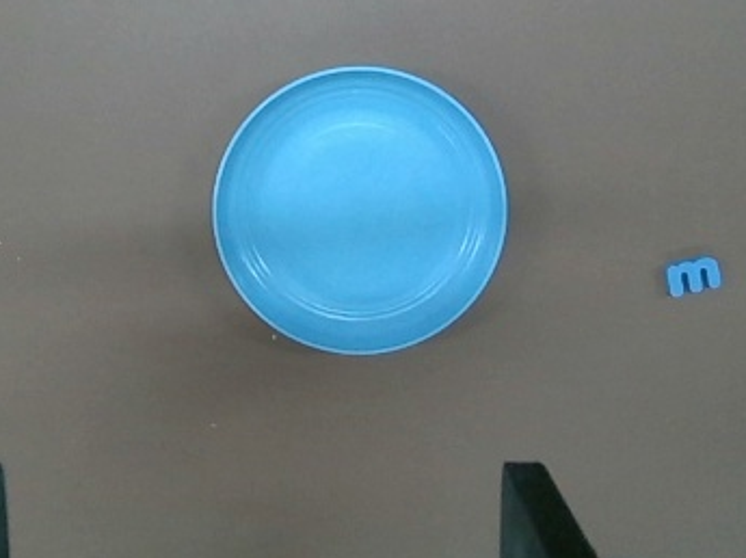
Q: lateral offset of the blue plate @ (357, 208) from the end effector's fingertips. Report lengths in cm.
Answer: right 4.3
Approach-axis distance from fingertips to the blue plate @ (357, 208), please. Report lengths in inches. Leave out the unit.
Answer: 16.6
